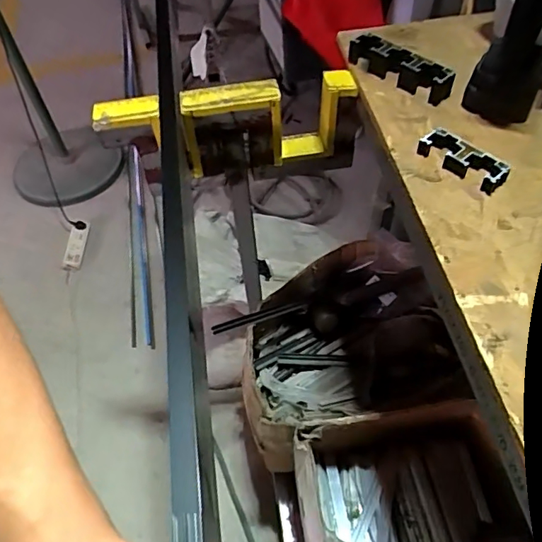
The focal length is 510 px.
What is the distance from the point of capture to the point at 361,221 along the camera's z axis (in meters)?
1.74

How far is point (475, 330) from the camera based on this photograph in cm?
42.3

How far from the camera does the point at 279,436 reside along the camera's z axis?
906 millimetres

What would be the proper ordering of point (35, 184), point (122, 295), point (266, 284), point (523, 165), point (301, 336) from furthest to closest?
point (35, 184)
point (122, 295)
point (266, 284)
point (301, 336)
point (523, 165)

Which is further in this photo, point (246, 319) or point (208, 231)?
point (208, 231)

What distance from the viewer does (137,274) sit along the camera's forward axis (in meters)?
1.65

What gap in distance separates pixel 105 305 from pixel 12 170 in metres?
0.85

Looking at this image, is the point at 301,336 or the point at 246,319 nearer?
the point at 246,319

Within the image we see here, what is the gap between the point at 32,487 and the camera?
0.28m

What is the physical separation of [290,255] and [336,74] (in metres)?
0.73

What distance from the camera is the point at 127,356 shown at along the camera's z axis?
149.0 centimetres

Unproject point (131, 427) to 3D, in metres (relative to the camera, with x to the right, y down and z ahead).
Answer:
(-0.367, 0.412, 1.353)

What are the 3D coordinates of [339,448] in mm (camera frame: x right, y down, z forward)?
(123, 318, 921)

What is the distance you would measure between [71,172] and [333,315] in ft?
4.47

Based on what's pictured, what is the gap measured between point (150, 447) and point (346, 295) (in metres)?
0.66

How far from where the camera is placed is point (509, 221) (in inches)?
19.23

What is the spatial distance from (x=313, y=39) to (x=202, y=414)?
3.684ft

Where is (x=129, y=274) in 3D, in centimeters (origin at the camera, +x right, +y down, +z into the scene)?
(-46.3, 1.0, 167.4)

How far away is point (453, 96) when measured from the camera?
0.60 metres

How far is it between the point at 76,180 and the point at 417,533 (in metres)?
1.68

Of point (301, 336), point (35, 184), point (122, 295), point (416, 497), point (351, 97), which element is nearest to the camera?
point (351, 97)

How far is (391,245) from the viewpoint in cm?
106.2

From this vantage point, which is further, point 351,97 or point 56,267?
point 56,267
